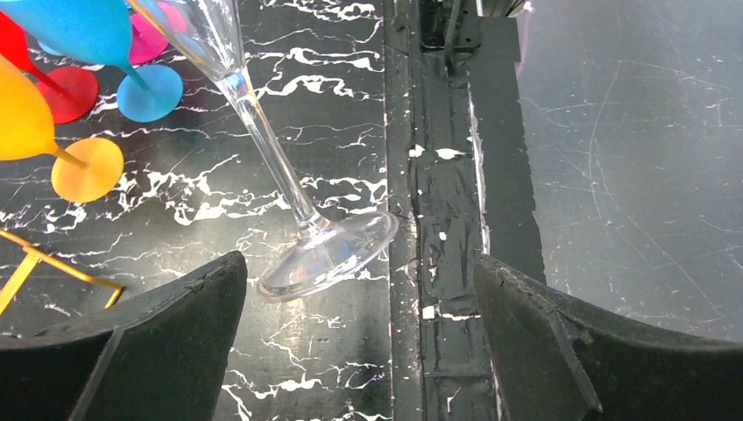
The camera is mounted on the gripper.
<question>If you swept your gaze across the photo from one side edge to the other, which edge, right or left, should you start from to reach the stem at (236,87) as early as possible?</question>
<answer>Left</answer>
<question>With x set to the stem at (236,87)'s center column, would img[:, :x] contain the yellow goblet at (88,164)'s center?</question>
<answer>Yes</answer>
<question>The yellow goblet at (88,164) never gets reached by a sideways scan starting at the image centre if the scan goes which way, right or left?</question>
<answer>Right</answer>
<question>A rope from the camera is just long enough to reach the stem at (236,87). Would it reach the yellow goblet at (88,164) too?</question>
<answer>No</answer>
